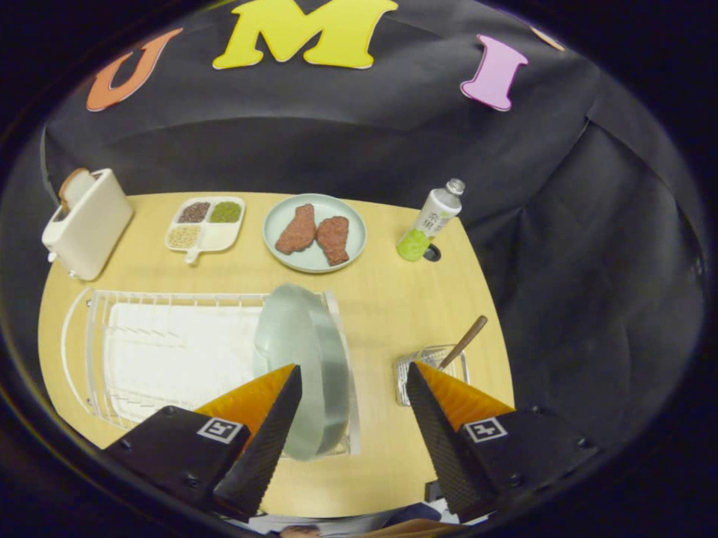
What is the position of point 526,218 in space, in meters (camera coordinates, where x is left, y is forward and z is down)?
(-0.619, 0.715, -0.220)

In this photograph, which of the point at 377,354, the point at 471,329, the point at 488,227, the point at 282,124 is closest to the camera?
the point at 471,329

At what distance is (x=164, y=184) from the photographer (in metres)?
0.464

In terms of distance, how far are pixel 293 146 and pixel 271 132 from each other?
0.072 m

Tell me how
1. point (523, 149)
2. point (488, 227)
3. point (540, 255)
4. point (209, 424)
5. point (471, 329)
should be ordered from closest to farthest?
point (209, 424) < point (471, 329) < point (523, 149) < point (540, 255) < point (488, 227)

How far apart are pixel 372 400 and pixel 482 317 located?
217 mm

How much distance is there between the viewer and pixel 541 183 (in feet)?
2.007

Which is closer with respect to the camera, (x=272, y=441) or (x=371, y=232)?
(x=272, y=441)

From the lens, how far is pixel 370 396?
325mm

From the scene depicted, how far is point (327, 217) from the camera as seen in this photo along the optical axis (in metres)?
0.506

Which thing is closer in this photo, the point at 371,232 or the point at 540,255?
the point at 371,232

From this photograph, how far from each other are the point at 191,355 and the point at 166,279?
17.5cm

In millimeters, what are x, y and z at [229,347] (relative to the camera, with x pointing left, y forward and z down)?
(192, 304, 132)

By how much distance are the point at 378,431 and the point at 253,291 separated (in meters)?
0.333

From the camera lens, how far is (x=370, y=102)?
0.403 meters

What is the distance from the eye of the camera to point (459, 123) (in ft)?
1.495

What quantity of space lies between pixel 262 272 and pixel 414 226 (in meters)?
0.290

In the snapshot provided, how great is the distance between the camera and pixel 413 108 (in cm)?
41.9

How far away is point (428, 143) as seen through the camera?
0.519 metres

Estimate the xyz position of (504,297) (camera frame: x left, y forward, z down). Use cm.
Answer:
(-57.7, 82.4, 12.6)

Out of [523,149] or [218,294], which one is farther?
[523,149]

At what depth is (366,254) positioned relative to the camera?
0.488 meters

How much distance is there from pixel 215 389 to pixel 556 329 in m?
0.936
